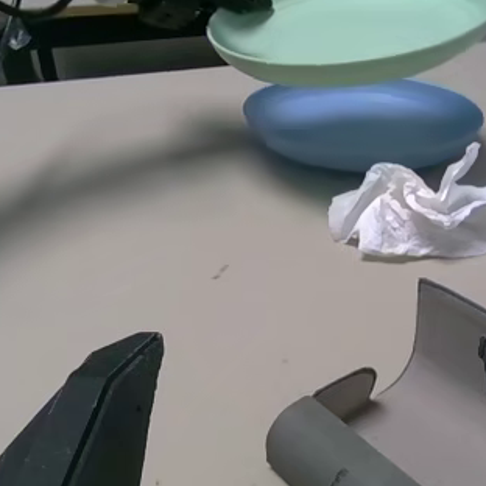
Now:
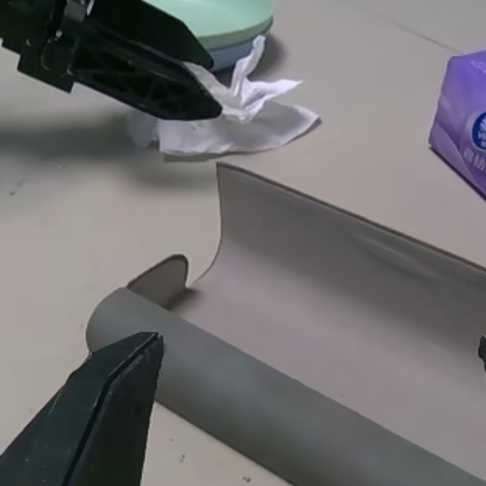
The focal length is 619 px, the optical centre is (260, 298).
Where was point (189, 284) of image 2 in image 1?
[373, 396]
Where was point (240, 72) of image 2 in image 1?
[450, 178]
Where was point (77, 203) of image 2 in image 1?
[273, 295]
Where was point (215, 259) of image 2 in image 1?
[403, 373]
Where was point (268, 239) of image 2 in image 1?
[463, 361]
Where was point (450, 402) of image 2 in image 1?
out of view
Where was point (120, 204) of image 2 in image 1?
[314, 301]
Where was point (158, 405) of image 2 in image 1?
out of view
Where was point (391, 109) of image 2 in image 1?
out of view
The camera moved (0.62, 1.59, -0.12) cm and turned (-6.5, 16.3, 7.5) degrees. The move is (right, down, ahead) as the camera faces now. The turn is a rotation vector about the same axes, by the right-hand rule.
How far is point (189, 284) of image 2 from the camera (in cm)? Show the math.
Same point in image 1: (373, 396)
Lens distortion: small
Without the rotation = (373, 396) rotated by (6.5, -16.3, -7.5) degrees = (202, 320)
Shift in y = 320 - 284 = 36 px
Pixels from centre = 320 - 298 = 22 px
Depth = (focal length × move down - pixels from centre × move ahead) / shift = (619 × 1.59 - 22 × (-0.12)) / 36 = (984.21 - (-2.64)) / 36 = 986.85 / 36 = 27.4 cm
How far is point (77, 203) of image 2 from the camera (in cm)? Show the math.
Same point in image 1: (273, 295)
Lens distortion: small
Without the rotation = (273, 295) rotated by (6.5, -16.3, -7.5) degrees = (87, 233)
Shift in y = 233 - 203 = 30 px
Pixels from centre = 233 - 298 = -65 px
Depth = (focal length × move down - pixels from centre × move ahead) / shift = (619 × 1.59 - (-65) × (-0.12)) / 30 = (984.21 - 7.8) / 30 = 976.41 / 30 = 32.5 cm
